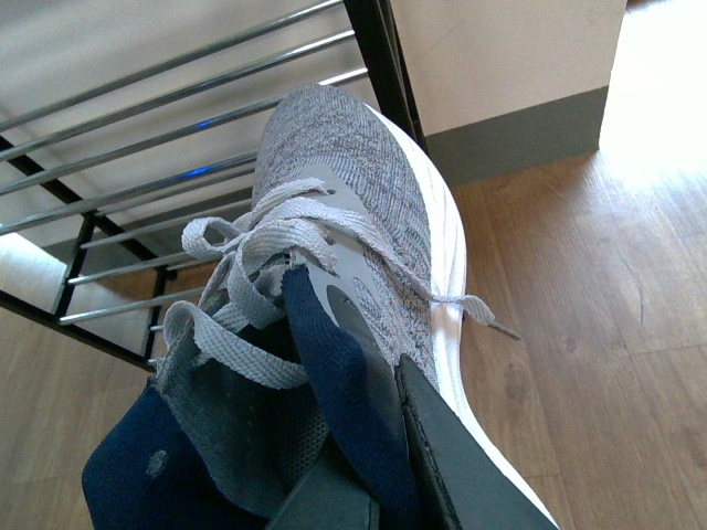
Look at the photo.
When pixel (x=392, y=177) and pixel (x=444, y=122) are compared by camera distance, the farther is pixel (x=444, y=122).
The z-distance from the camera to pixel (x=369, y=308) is 10.5 cm.
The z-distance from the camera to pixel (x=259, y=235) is 9.7 cm.
